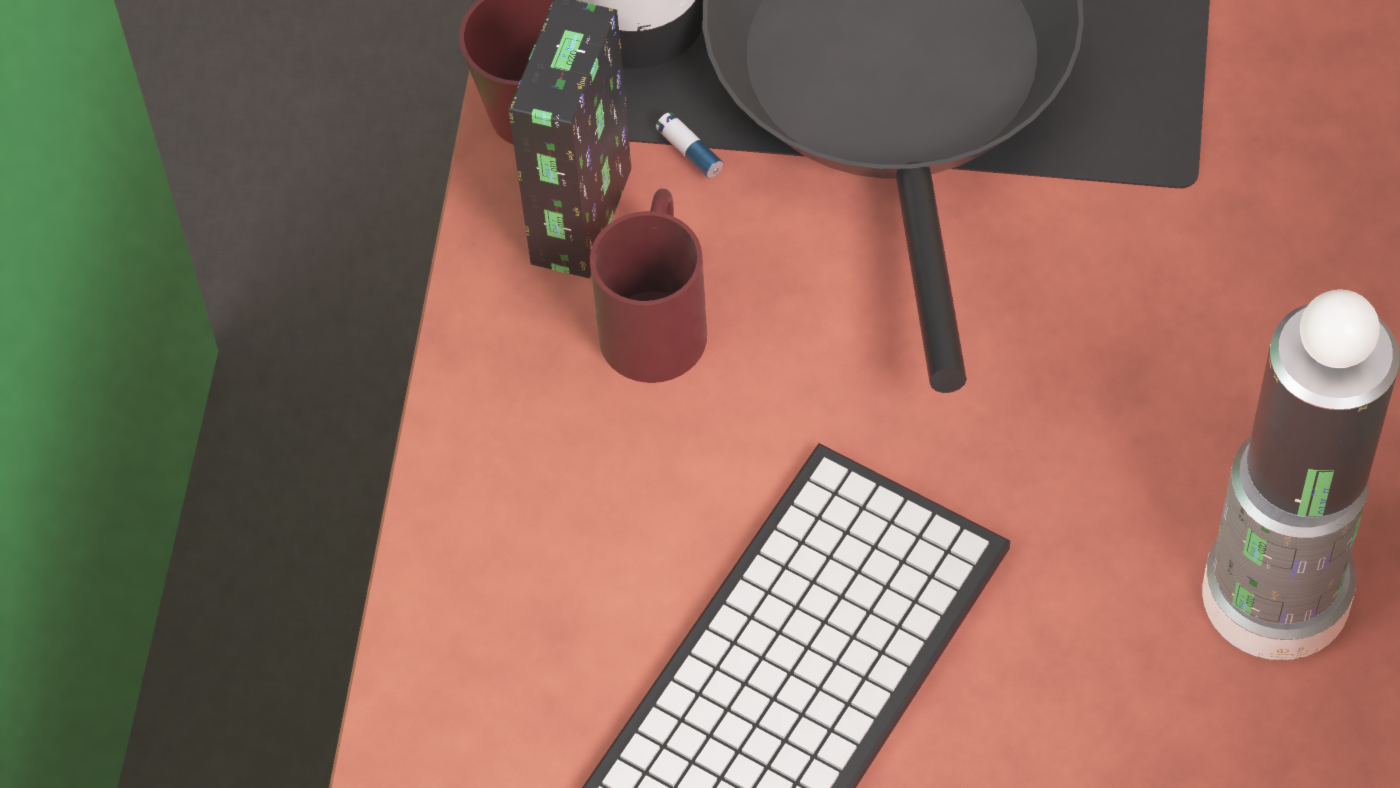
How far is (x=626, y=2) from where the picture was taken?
210.9cm

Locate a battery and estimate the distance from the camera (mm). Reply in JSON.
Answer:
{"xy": [689, 145], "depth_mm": 2119}

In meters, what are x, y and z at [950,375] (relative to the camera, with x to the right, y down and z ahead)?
(0.145, -0.011, 1.960)

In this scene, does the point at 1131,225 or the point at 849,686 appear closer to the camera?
the point at 849,686

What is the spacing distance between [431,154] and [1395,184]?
4.049 feet

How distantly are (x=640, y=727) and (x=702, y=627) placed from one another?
0.073 metres

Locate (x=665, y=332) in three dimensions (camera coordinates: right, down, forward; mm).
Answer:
(-20, -36, 2002)

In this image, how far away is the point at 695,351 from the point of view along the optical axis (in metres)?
2.042

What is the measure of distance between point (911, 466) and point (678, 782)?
251 millimetres

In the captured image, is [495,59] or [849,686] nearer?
[849,686]

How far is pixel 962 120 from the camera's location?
6.999 ft

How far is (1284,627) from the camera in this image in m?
1.909

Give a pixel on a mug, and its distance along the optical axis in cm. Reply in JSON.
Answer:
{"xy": [649, 273], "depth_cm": 206.0}

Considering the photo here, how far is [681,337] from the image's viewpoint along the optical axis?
201.5 centimetres

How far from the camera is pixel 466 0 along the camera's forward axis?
3.220 m

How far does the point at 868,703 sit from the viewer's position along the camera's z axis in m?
1.914

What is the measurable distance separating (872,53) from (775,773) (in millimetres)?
511

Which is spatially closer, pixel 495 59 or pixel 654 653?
pixel 654 653

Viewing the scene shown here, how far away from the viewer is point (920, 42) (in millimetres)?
2166
